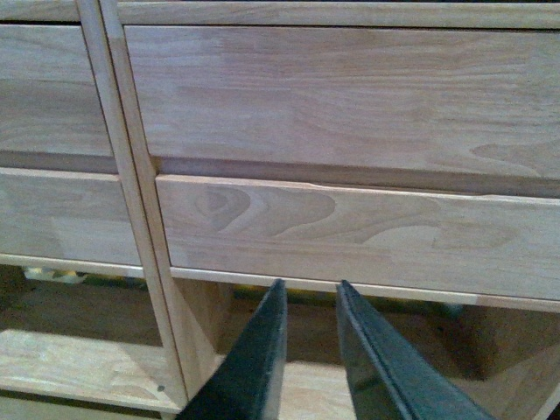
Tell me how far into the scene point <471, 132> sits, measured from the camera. Estimated at 33.1 cm.
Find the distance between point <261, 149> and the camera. Somewhere near 36.9 cm.
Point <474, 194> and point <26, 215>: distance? I get 56.0 cm.
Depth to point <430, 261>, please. About 41.9 cm.
